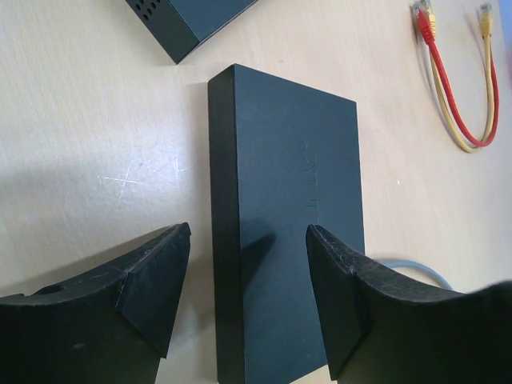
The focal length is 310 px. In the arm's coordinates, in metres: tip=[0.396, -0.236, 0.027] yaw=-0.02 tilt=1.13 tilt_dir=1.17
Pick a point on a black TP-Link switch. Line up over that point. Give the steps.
Black TP-Link switch: pixel (182, 24)
Going straight down, the gripper lands at: (245, 230)
Error right in the image: about -0.036 m
Error up in the image: about 0.088 m
Image right, in the arm's axes = (cos(yaw), sin(yaw)) = (cos(-0.02), sin(-0.02)) = (1.000, -0.020)
Image up, in the arm's axes = (-sin(yaw), cos(yaw)) = (0.020, 1.000)
Move = error right * image right + error up * image up = -0.036 * (1.000, -0.020) + 0.088 * (0.020, 1.000) = (-0.034, 0.089) m
Target = tip + move = (0.396, -0.236) + (-0.034, 0.089) = (0.362, -0.147) m
Distance to move = sqrt((-0.034)^2 + 0.089^2) = 0.095 m
Lined up before moving (within 0.02 m)? 0.095 >= 0.02, so no
